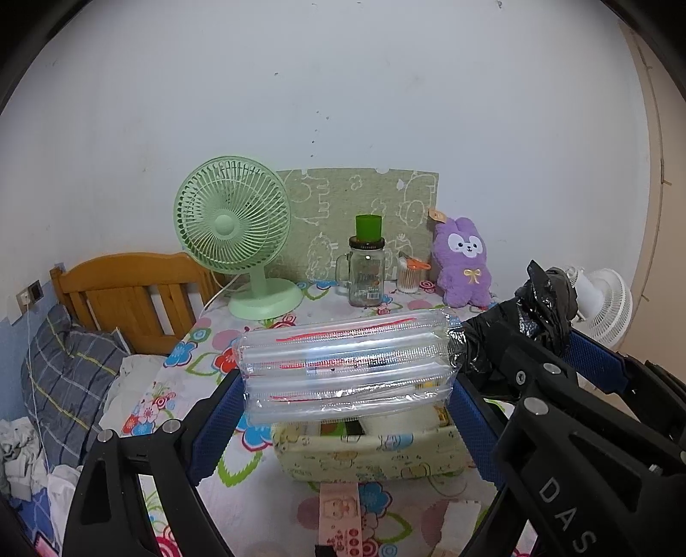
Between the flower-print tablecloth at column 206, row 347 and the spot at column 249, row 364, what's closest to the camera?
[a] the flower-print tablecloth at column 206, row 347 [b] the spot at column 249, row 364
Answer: [b]
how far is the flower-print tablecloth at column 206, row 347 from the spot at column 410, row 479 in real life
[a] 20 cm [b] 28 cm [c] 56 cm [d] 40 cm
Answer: [d]
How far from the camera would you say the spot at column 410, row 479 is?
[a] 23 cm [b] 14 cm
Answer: [a]
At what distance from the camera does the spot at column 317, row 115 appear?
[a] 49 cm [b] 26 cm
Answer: [a]
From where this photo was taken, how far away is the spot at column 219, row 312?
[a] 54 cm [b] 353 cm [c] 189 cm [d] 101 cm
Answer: [a]
